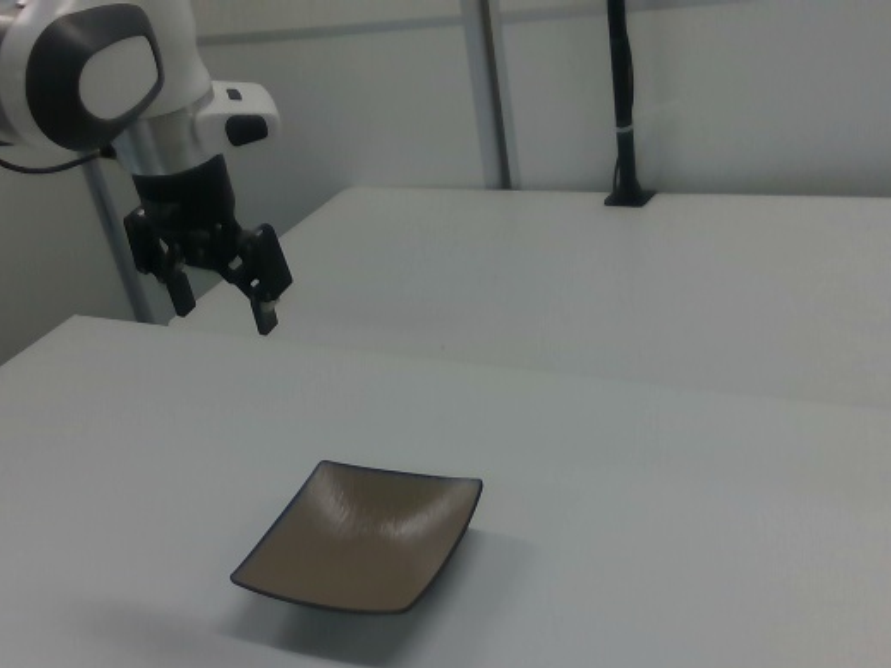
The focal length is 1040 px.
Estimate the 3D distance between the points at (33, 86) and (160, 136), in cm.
12.7
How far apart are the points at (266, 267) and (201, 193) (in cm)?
7.9
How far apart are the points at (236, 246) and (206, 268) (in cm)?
4.4
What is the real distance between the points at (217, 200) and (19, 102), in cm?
19.5
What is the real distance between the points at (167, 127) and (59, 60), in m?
0.121
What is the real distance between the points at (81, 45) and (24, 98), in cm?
5.0
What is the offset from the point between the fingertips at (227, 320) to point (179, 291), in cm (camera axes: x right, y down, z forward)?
-4.4, -2.6, 0.0
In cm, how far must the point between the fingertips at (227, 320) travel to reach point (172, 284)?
5.8
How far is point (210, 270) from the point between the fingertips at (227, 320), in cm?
6.4
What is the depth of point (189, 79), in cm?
77.6
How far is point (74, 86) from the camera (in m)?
0.673
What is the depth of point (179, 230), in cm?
84.2
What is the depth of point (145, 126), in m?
0.775
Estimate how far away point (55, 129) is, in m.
0.685
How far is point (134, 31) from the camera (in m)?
0.701
